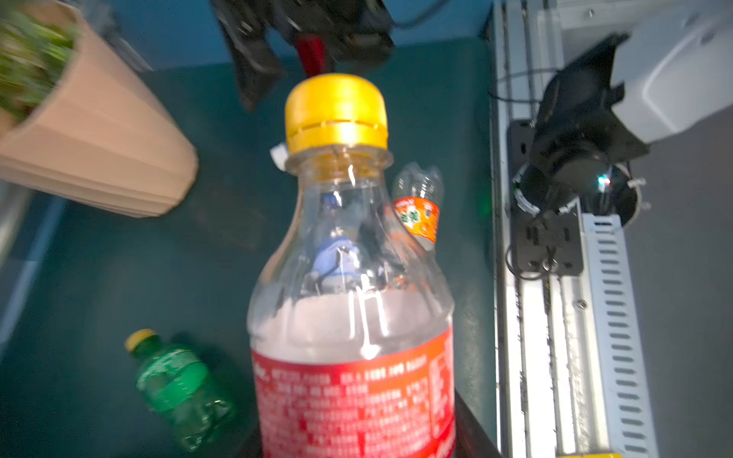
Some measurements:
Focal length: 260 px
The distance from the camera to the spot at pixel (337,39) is 16.6 centimeters.
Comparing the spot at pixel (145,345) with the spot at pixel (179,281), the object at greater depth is the spot at pixel (179,281).
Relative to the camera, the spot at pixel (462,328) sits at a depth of 29.6 centimeters.
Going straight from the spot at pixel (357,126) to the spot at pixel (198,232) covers 39.6 centimeters.
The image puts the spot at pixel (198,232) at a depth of 38.4 centimeters.
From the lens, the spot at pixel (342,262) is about 6.2 centimeters away.
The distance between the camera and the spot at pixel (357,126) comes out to 7.0 centimeters.
